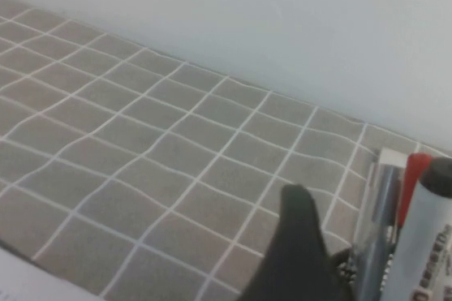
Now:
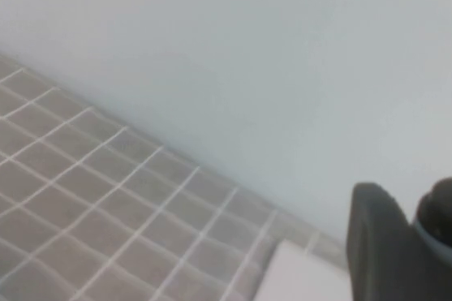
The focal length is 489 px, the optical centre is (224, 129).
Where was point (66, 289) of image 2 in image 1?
[154, 207]
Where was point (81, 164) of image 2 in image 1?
[146, 96]
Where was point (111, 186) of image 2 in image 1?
[183, 113]
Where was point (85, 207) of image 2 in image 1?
[157, 132]
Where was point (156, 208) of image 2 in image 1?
[234, 128]
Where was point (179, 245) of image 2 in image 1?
[267, 161]
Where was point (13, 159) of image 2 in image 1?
[75, 95]
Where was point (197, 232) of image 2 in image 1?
[285, 149]
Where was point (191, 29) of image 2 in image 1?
out of view
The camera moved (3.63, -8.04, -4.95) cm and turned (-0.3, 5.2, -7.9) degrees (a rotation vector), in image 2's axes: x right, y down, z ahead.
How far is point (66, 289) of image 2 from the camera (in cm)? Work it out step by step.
Match in image 1: (154, 207)
Lens distortion: small
With the camera's turn undone = (154, 207) rotated by (0.3, -5.2, 7.9) degrees = (98, 192)
Shift in y = 192 - 289 = -97 px
Pixels from centre = 192 - 129 = 63 px
Depth = (focal length * move down - pixels from centre * move ahead) / shift = (489 * (-8.04) - 63 * (-4.95)) / (-97) = (-3931.56 - (-311.85)) / (-97) = -3619.71 / (-97) = 37.3 cm
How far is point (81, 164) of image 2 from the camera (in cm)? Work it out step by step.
Match in image 1: (146, 96)
Lens distortion: small
With the camera's turn undone = (146, 96) rotated by (0.3, -5.2, 7.9) degrees = (105, 79)
Shift in y = 79 - 164 = -85 px
Pixels from centre = 79 - 129 = -50 px
Depth = (focal length * move down - pixels from centre * move ahead) / shift = (489 * (-8.04) - (-50) * (-4.95)) / (-85) = (-3931.56 - 247.5) / (-85) = -4179.06 / (-85) = 49.2 cm
